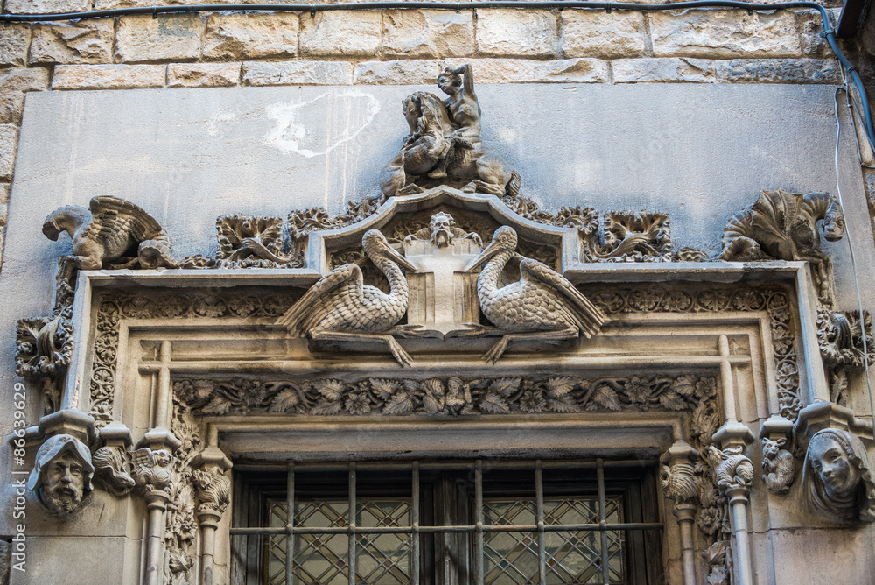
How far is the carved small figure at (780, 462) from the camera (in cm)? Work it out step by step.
Opposite edges: (781, 437), (782, 493)
True size ≈ 22.6 cm
Apparent size = sqrt((782 - 781)^2 + (493 - 437)^2) = 56 px
Focal length ≈ 1320 px
Depth = focal length * true size / apparent size = 1320 * 22.6 / 56 = 532.7 cm
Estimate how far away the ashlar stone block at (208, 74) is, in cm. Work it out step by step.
Opposite edges: (167, 75), (239, 74)
True size ≈ 36.1 cm
Apparent size = sqrt((239 - 167)^2 + (75 - 74)^2) = 72 px
Depth = focal length * true size / apparent size = 1320 * 36.1 / 72 = 661.8 cm
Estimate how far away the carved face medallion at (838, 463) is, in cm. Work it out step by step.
Opposite edges: (811, 439), (850, 492)
True size ≈ 25.7 cm
Apparent size = sqrt((850 - 811)^2 + (492 - 439)^2) = 66 px
Depth = focal length * true size / apparent size = 1320 * 25.7 / 66 = 514.0 cm
